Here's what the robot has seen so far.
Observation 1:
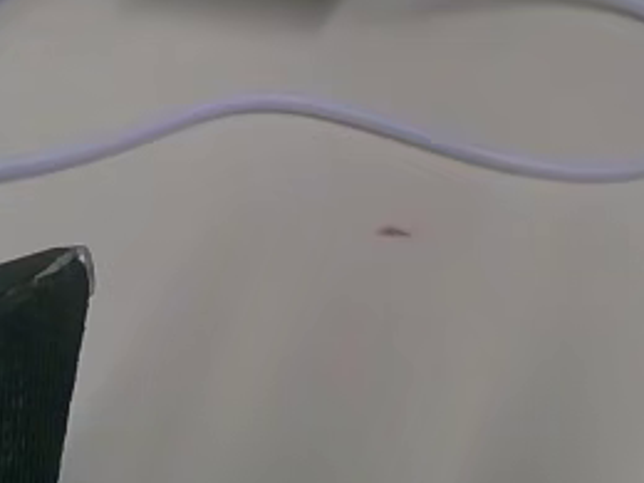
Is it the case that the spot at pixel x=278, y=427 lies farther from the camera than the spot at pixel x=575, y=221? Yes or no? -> no
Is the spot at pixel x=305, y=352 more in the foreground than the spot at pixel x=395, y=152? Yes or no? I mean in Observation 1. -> yes
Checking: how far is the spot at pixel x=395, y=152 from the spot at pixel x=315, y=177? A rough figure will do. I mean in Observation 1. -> 1in
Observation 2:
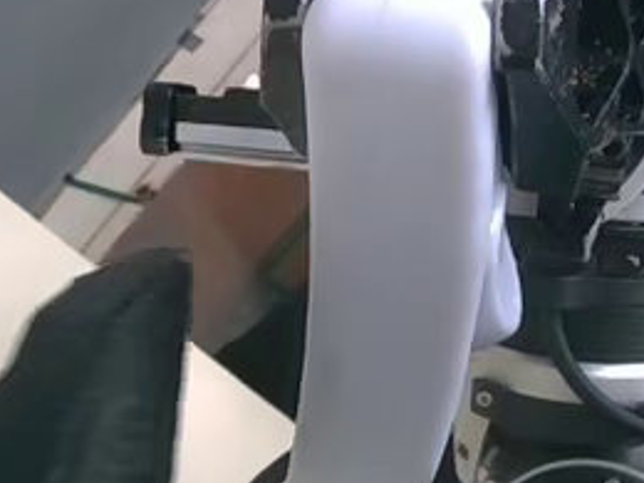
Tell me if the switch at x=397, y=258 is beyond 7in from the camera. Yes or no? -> no
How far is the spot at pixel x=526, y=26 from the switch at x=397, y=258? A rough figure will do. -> 1in
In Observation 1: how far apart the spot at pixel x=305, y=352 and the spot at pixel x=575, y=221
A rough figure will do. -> 3in
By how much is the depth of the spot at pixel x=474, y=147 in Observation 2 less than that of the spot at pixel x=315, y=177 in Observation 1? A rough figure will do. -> 6in
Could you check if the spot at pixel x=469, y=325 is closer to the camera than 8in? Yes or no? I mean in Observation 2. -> yes
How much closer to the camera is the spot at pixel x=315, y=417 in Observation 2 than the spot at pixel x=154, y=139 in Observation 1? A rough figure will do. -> 6in
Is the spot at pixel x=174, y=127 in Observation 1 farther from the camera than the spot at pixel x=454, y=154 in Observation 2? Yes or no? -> yes
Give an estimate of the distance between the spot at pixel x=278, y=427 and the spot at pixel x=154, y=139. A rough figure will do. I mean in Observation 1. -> 3in
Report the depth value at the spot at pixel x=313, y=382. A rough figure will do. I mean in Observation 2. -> 4in
